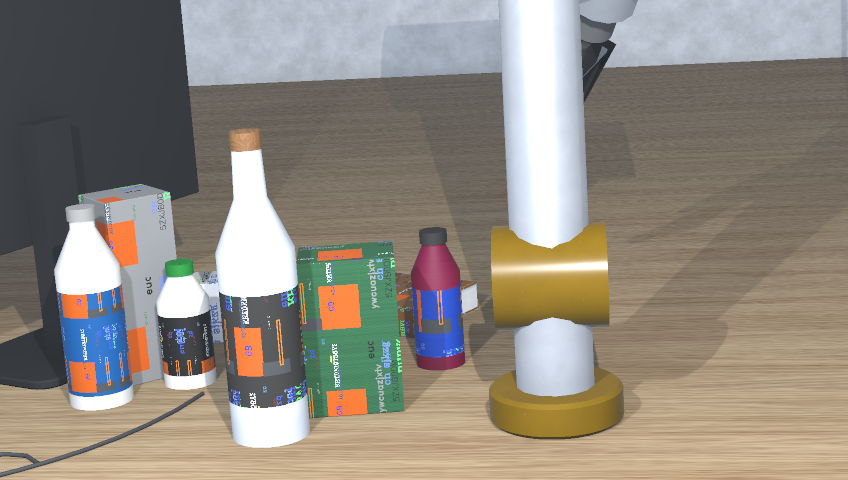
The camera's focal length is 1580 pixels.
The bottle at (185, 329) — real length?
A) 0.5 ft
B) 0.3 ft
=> A) 0.5 ft
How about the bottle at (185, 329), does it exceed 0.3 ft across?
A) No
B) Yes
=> A) No
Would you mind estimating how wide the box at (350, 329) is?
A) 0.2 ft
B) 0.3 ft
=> B) 0.3 ft
